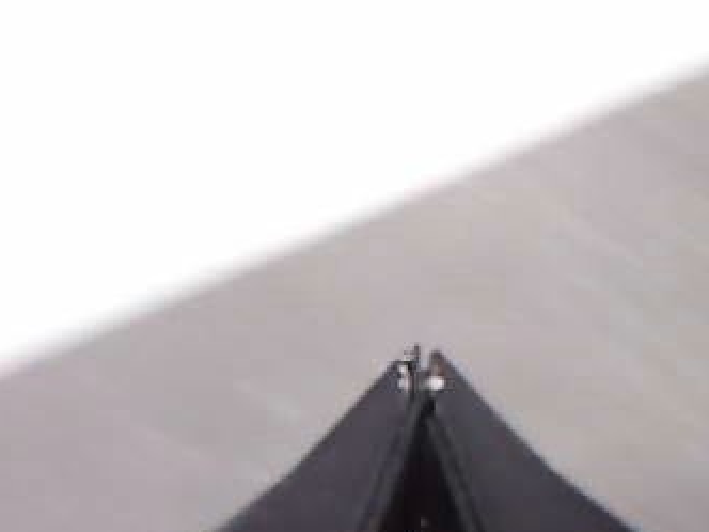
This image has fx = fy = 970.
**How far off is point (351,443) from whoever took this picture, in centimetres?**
The z-distance from the camera to point (351,443) is 10.4cm.

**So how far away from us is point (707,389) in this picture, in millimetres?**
The range from the camera to point (707,389) is 527mm.

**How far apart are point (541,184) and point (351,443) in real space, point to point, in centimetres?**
The 3D distance between point (541,184) and point (351,443) comes to 66.2cm.

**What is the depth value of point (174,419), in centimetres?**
The z-distance from the camera to point (174,419) is 62.5cm.

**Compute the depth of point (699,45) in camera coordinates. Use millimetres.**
The estimated depth of point (699,45) from the camera is 801mm.

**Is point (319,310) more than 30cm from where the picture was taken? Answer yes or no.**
yes

